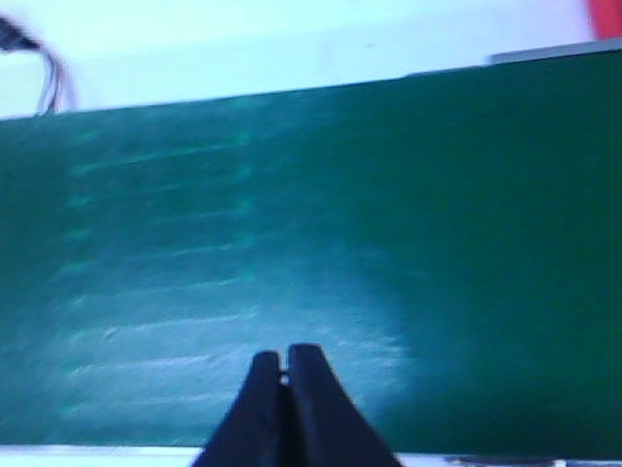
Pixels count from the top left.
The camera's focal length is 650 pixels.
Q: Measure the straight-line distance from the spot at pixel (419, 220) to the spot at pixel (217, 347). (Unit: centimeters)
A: 9.1 centimeters
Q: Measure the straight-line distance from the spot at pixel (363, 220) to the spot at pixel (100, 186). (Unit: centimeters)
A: 11.2 centimeters
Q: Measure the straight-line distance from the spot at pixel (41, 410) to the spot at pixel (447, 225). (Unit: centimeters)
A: 17.0 centimeters
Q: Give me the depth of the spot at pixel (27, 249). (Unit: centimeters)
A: 27.0 centimeters
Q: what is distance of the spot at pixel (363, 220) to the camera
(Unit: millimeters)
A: 253 millimeters
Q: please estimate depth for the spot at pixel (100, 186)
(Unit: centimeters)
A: 27.3 centimeters
